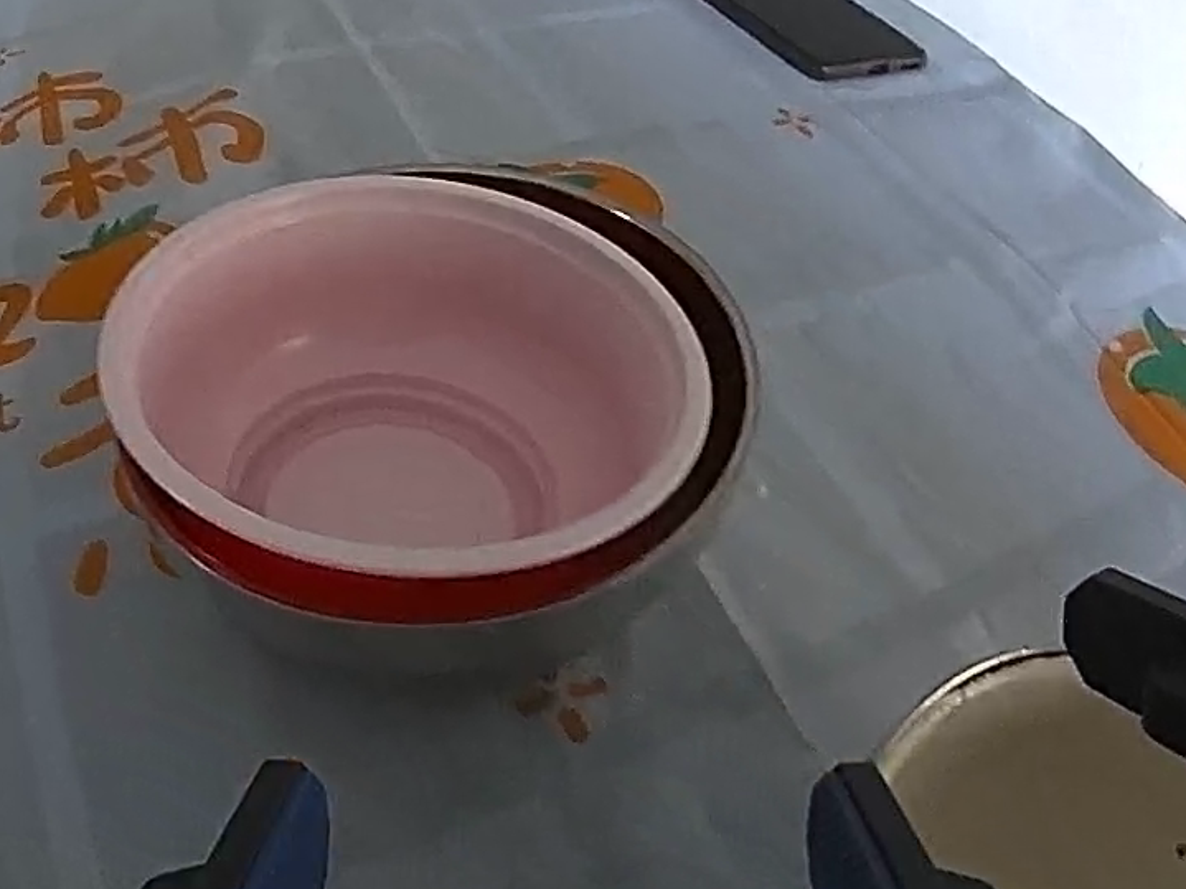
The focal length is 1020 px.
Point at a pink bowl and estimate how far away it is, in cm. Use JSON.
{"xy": [413, 391], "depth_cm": 23.9}
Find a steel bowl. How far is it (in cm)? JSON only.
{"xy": [487, 640], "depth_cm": 16.3}
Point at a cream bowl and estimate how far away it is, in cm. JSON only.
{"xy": [1048, 820], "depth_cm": 18.9}
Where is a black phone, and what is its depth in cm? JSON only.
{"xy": [776, 4], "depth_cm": 43.4}
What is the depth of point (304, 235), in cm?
21.6
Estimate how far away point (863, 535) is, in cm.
25.1
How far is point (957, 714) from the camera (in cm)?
17.0
